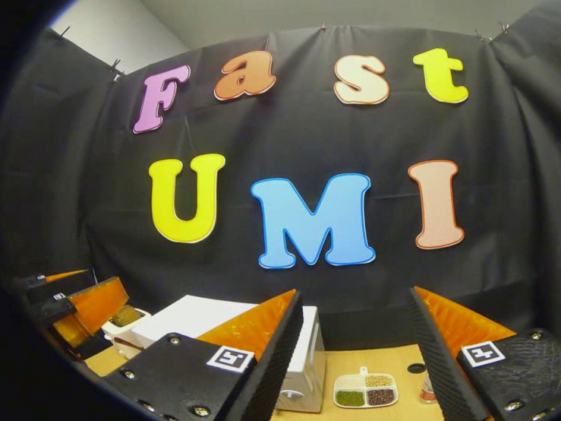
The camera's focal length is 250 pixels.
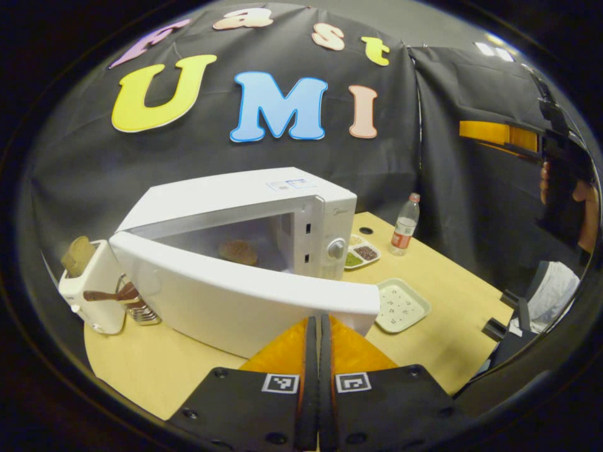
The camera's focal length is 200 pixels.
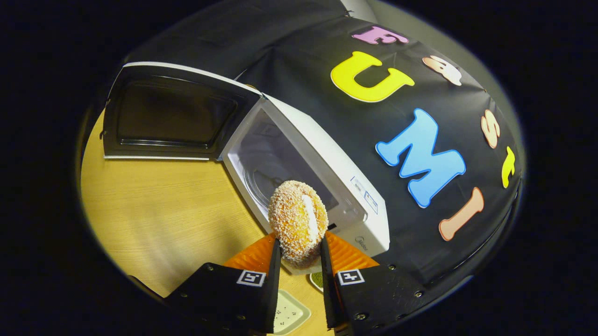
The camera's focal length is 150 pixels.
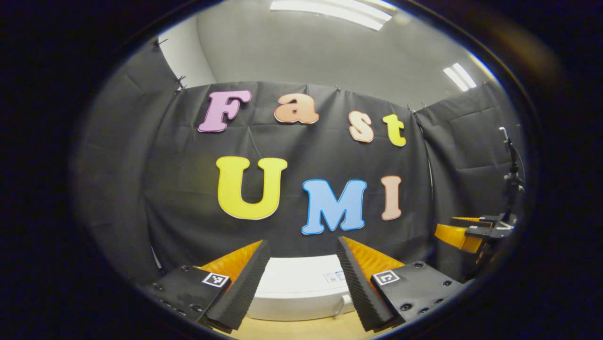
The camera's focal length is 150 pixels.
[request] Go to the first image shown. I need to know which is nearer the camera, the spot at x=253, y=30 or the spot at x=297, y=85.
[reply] The spot at x=297, y=85.
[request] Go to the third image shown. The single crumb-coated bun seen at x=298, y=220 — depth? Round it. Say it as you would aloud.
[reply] Twelve centimetres.
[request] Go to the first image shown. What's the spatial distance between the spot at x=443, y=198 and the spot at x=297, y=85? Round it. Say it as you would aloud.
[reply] Fifty-five centimetres.
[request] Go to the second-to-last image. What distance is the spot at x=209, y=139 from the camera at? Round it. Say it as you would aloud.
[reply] Twenty-seven centimetres.
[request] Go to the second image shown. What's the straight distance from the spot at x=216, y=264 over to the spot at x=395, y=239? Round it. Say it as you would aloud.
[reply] Sixty centimetres.
